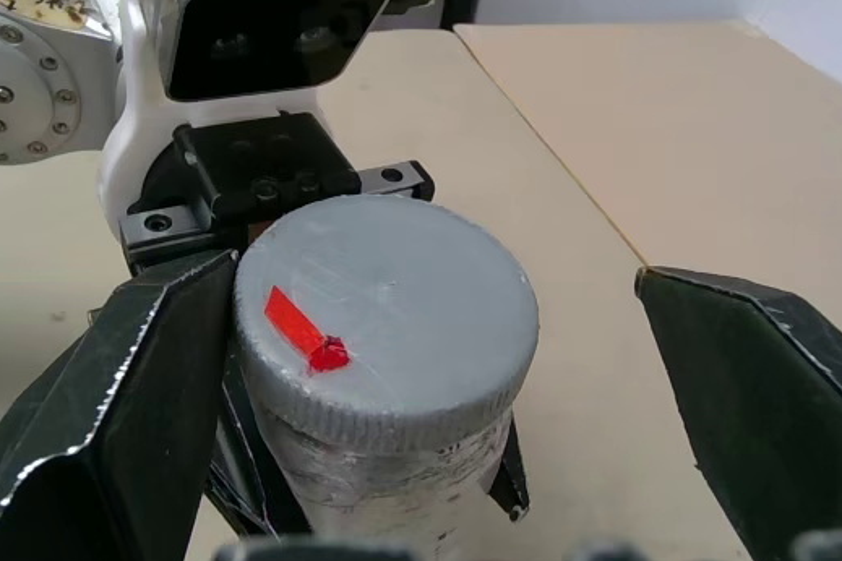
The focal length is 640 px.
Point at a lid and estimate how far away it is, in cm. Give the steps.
Pixel: (429, 305)
Endpoints: (239, 324), (537, 324)
Size in pixels = 537 - 239 = 298 px
Actual size ≈ 4.3 cm
Distance = focal length * actual size / size in pixels = 640 * 4.3 / 298 = 9.2 cm
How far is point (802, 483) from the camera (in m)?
0.07
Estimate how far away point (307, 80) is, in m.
0.15
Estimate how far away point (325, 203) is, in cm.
11.2
